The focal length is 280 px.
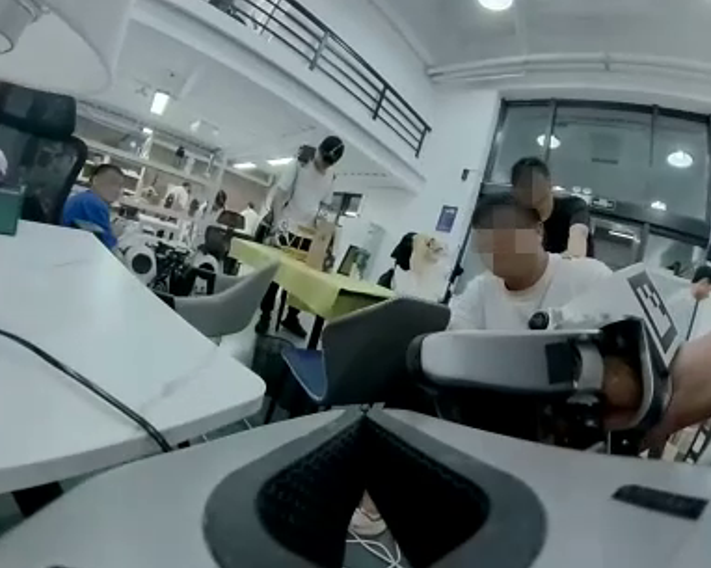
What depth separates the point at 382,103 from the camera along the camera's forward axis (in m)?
3.81

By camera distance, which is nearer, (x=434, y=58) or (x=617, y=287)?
(x=617, y=287)

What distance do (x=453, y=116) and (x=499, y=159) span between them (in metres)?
1.13

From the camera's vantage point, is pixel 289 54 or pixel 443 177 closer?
pixel 289 54

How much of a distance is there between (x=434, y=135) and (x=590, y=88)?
103.67 inches

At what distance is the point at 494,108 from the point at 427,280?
119.99 inches

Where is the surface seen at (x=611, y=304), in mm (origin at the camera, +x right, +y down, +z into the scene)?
(152, 13, 133)

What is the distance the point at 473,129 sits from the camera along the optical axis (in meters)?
4.05

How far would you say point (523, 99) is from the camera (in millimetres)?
3768

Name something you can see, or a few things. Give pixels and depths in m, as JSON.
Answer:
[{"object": "white tabletop", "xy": [110, 330], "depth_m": 0.202}]

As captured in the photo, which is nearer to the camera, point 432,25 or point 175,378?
point 175,378

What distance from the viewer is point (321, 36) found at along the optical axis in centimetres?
284.3

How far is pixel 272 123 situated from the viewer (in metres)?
3.50

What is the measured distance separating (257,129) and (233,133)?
1.393 feet

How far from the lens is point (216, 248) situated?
110.26 inches

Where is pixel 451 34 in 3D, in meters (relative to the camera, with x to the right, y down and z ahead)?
(1.602, -4.200, 3.628)

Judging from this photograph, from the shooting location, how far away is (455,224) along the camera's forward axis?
417.3 cm

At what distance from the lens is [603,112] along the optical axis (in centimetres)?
298.3
